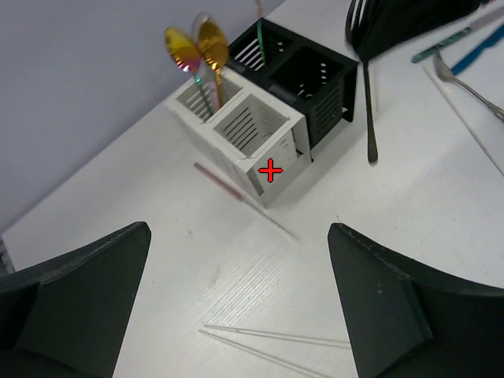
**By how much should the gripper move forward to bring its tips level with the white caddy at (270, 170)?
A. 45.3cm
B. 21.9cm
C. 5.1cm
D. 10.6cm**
B

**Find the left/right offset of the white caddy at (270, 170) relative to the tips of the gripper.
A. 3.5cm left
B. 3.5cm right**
B

